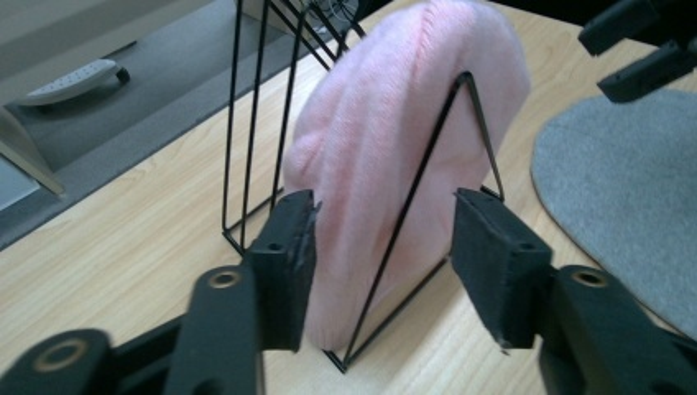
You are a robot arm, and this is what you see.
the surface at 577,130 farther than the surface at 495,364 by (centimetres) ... 10
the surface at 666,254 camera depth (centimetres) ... 26
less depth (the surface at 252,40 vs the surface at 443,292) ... surface at 443,292
